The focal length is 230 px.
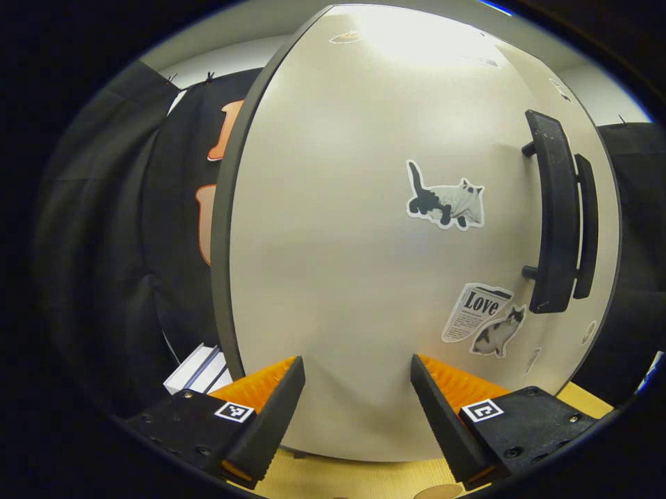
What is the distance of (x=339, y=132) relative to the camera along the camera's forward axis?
141mm

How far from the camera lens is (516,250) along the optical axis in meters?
0.127

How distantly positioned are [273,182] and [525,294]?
22.3 centimetres

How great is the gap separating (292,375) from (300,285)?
0.235 ft

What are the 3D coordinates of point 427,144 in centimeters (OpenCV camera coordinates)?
(6.5, -8.6, 13.2)

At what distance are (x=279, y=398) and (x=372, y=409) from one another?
122mm

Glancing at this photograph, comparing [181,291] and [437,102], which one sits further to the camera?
[181,291]

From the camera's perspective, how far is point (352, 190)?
0.467ft

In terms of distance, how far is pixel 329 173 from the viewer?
144 mm

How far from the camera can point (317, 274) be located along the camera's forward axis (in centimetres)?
15.0

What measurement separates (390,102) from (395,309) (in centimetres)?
17.9

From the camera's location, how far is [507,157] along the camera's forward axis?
0.121 meters

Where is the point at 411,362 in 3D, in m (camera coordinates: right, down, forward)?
(0.059, 0.101, 0.144)

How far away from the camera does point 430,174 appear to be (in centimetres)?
13.3

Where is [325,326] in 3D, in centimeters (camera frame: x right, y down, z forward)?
(-0.6, 6.3, 15.2)

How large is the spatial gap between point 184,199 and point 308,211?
73.8cm

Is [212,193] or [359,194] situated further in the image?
[212,193]

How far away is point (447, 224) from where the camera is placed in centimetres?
13.4

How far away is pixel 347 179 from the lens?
0.467ft

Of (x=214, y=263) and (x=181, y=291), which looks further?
(x=181, y=291)
